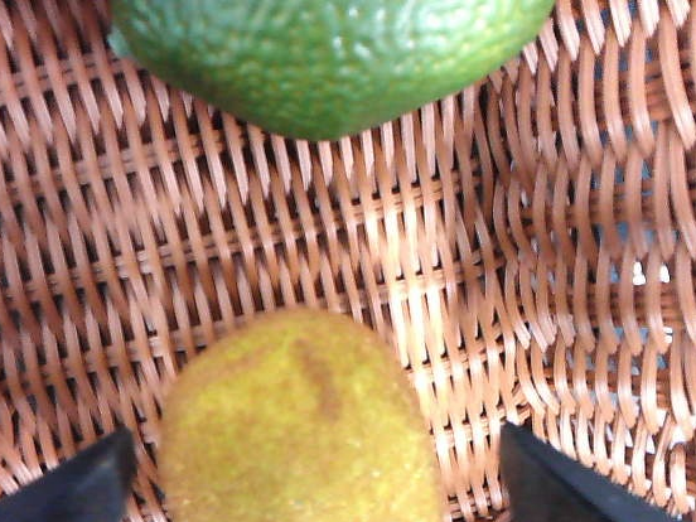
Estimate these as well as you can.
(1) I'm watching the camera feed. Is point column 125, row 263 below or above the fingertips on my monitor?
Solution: Above.
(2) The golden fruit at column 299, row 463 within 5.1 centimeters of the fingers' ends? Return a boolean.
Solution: True
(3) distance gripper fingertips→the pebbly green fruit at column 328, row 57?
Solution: Approx. 3.0 inches.
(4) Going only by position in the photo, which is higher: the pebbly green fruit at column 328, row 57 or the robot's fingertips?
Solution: The pebbly green fruit at column 328, row 57.
